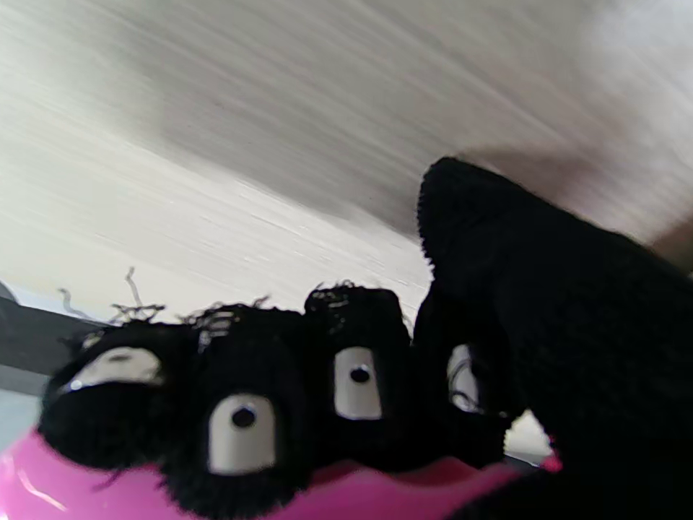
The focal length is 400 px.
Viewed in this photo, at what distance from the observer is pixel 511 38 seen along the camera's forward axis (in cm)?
6.6

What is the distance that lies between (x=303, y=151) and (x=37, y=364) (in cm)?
41.9

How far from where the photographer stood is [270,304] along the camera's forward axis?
0.207 meters

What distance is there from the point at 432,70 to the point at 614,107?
1.32 inches

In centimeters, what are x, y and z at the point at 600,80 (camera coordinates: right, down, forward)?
(4.3, -3.1, 6.8)

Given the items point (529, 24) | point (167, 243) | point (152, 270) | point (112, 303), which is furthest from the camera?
point (112, 303)

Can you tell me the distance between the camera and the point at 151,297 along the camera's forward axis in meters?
0.243

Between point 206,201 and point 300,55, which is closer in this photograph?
point 300,55

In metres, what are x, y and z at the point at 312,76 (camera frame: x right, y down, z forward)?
(-0.007, -0.037, 0.080)

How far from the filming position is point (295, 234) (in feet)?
0.447

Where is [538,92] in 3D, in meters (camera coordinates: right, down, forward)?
(0.035, -0.031, 0.073)

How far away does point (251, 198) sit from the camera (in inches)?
4.84

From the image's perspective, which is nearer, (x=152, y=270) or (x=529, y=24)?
(x=529, y=24)

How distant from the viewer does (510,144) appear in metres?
0.084

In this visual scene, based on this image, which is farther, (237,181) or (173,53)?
(237,181)

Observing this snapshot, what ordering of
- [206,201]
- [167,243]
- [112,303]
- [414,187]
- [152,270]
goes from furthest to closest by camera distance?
[112,303] > [152,270] > [167,243] > [206,201] > [414,187]

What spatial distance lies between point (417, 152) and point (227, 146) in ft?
0.163

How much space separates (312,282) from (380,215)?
6.3cm

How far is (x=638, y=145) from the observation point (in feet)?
0.255

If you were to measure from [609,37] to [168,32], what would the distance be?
0.258 feet

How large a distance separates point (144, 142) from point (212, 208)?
0.100 feet

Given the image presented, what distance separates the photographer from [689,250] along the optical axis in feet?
0.331

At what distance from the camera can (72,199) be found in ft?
0.489
